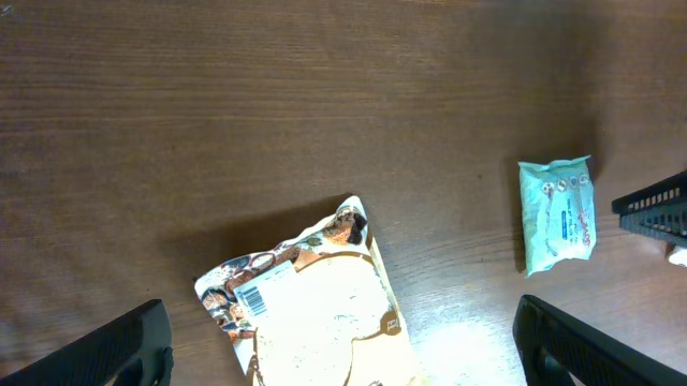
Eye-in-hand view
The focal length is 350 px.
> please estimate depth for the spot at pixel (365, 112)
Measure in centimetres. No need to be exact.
~32 centimetres
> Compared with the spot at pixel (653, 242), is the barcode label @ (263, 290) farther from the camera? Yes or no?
no
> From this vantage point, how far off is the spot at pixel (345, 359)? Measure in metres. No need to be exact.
~0.31 metres
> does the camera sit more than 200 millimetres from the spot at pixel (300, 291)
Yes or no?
yes
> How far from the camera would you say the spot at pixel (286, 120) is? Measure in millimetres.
~299 millimetres
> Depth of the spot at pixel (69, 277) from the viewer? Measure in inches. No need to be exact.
~10 inches
